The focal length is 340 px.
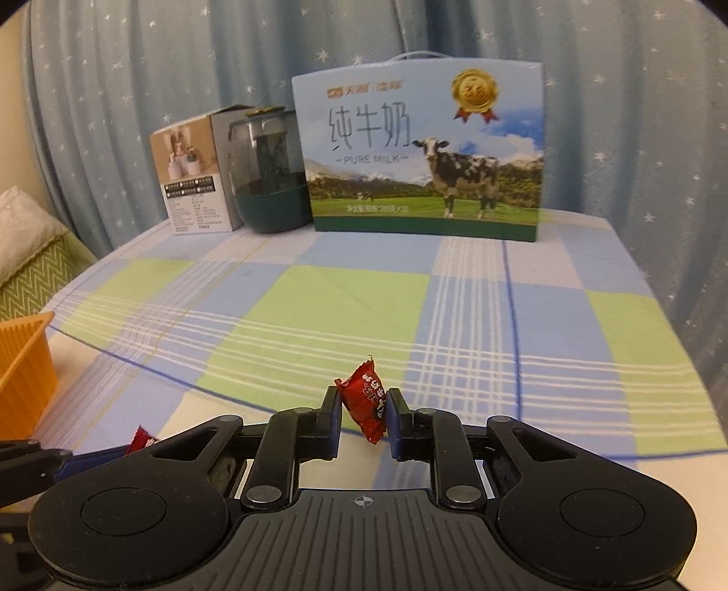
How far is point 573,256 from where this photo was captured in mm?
317

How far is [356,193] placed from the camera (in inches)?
15.03

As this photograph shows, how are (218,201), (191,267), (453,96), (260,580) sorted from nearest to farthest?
(260,580)
(453,96)
(191,267)
(218,201)

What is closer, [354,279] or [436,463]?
[436,463]

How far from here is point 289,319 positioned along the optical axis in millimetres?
278

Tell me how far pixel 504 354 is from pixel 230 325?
0.221 meters

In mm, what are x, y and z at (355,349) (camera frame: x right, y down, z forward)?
(-7, 25, 240)

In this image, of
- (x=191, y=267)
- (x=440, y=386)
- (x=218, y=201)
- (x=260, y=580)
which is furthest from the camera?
(x=218, y=201)

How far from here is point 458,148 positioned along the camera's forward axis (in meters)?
0.317

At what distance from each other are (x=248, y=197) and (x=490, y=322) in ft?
1.119

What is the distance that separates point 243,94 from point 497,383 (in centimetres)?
68.1

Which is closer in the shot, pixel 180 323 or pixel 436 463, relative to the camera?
pixel 436 463

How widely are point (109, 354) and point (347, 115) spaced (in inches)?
13.95

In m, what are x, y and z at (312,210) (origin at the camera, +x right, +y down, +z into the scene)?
(-0.065, -0.131, 0.412)

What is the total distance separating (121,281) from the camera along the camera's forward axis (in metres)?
0.393

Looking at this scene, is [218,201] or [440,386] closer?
[440,386]

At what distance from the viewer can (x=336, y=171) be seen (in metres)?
0.373

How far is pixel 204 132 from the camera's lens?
38.8 cm

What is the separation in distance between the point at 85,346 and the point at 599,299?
51.8cm

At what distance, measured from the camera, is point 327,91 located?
31.8cm

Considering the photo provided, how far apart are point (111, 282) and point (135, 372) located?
0.816 feet

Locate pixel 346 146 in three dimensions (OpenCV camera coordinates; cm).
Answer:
(-2.1, -19.1, 35.2)

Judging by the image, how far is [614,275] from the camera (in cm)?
27.9
